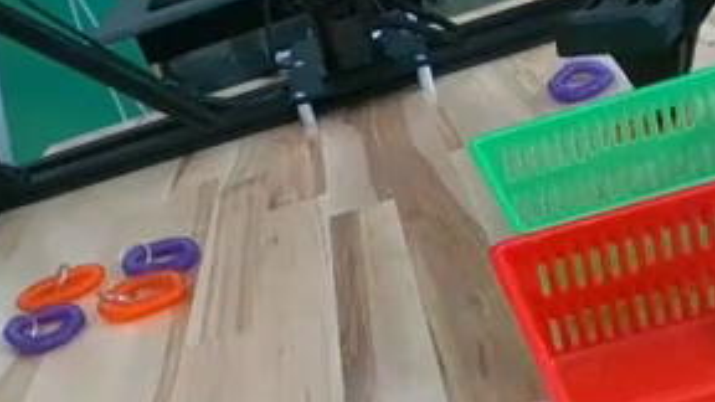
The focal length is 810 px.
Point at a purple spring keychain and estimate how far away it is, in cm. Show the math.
Pixel: (35, 331)
Opposite edges: (7, 341), (85, 317)
Span in pixels = √((85 − 7)² + (341 − 317)²) = 82 px
True span ≈ 5.4 cm
Depth = focal length × true span ÷ span in pixels = 810 × 5.4 ÷ 82 = 53.3 cm
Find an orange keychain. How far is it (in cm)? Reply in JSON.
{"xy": [68, 286], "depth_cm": 55.9}
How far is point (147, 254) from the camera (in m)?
0.56
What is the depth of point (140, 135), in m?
0.78
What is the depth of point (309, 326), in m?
0.43
